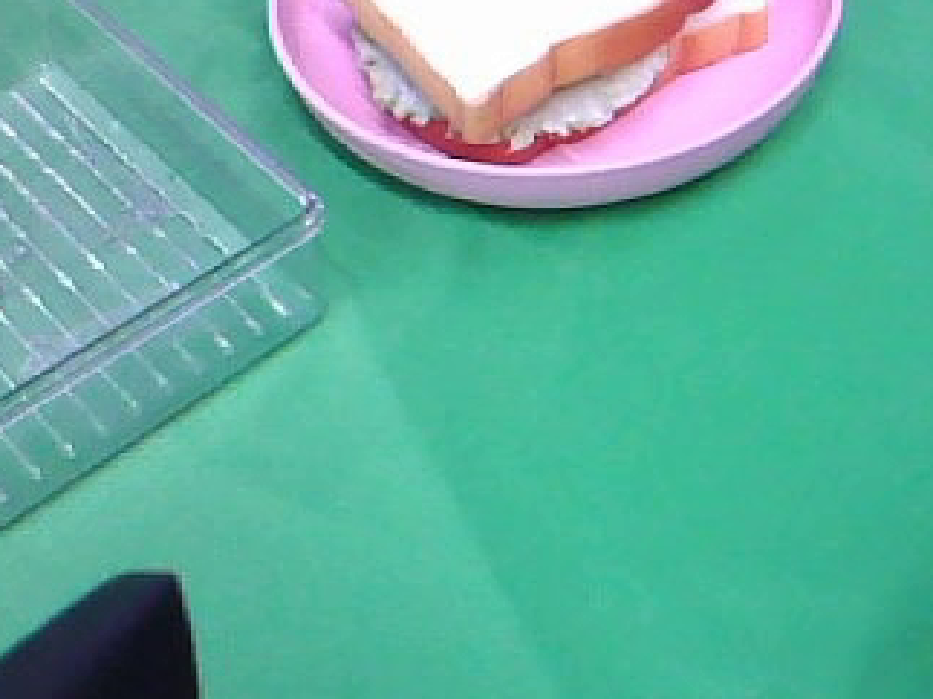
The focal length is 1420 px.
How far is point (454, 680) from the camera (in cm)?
38.2
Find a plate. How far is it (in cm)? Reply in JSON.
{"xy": [720, 108], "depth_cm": 51.8}
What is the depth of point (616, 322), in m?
0.460
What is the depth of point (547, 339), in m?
0.455
